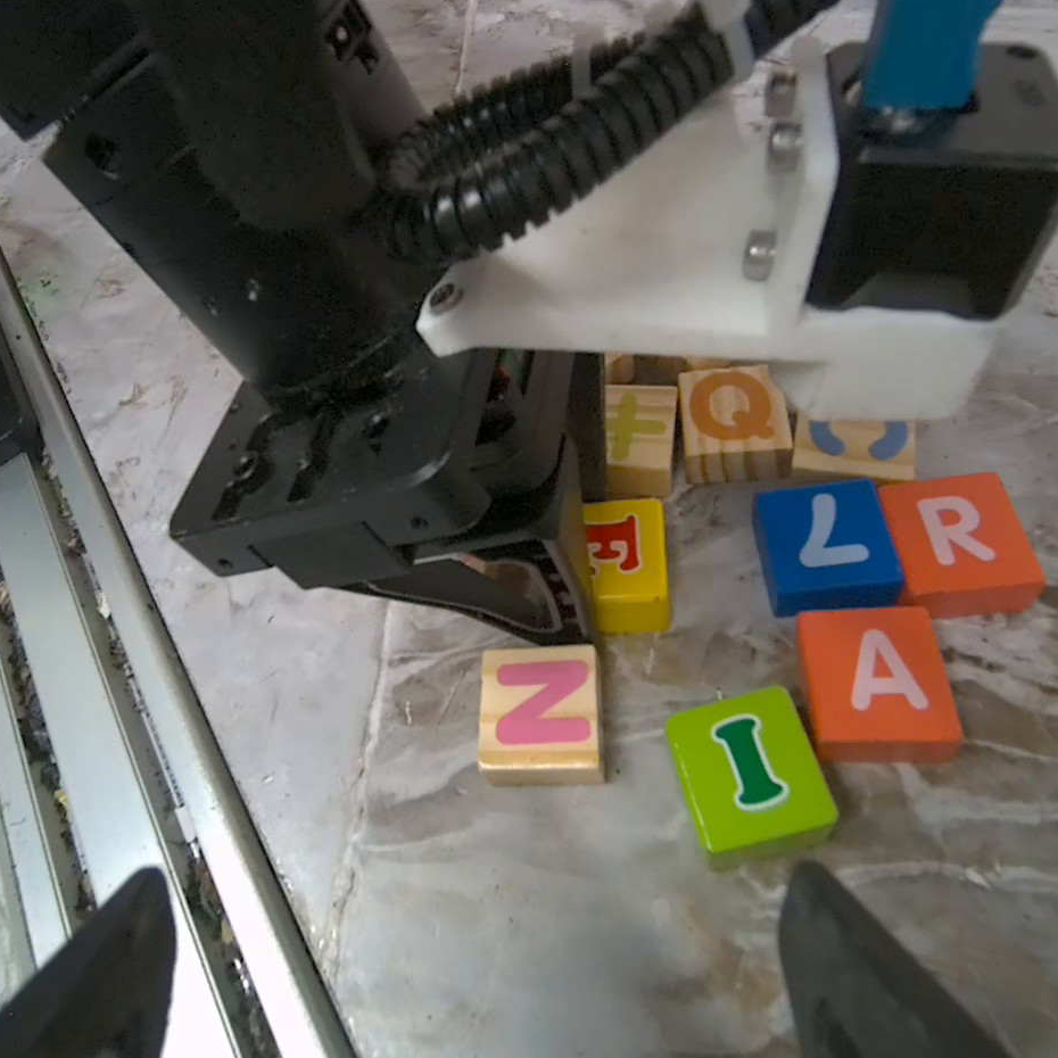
how wide the blue block seen at <832, 562> is, in metres?

Approximately 0.032 m

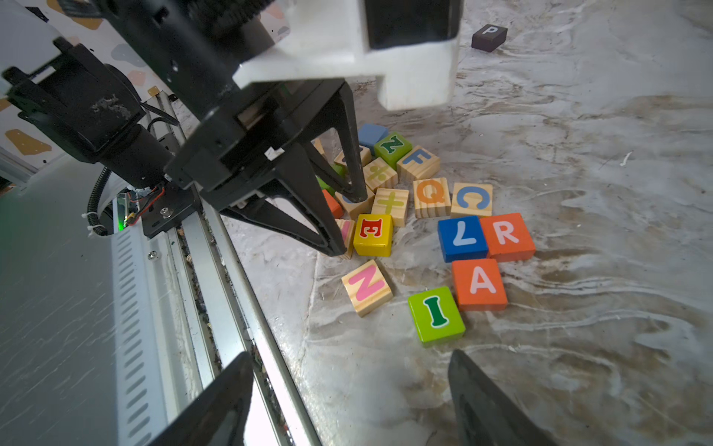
how wide the dark block seen at <488, 38> is, in metres?

Approximately 0.039 m

